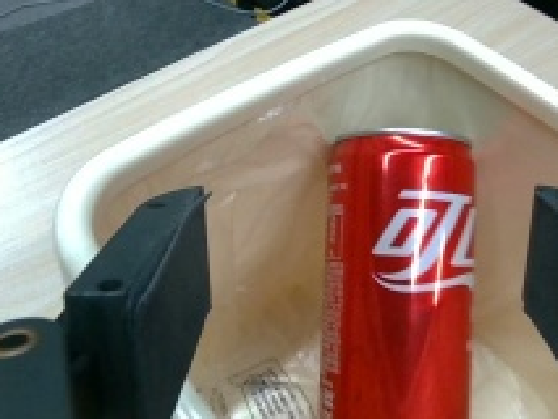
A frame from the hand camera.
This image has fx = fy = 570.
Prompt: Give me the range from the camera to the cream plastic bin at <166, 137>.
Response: 6.3 inches.

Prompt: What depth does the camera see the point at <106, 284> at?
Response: 2.9 inches.

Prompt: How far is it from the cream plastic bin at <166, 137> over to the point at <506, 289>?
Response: 6.6 inches.

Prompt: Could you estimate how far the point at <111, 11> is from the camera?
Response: 59.5 inches.

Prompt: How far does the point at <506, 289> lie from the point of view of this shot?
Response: 9.7 inches.

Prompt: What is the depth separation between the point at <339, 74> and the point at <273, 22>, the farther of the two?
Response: 9.8 inches.

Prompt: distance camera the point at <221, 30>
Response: 58.3 inches.

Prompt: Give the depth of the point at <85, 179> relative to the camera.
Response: 5.8 inches.

